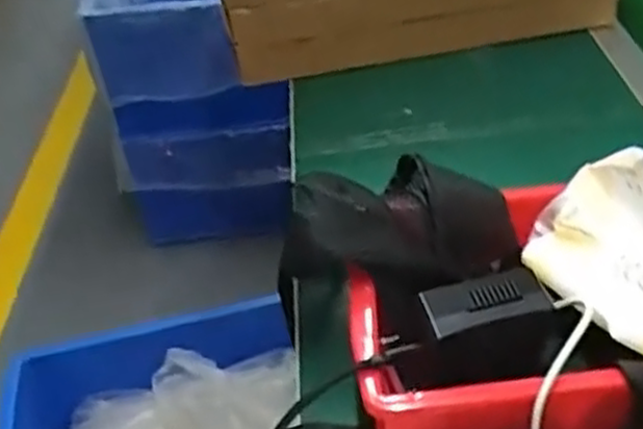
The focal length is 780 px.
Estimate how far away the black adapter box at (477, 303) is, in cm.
43.5
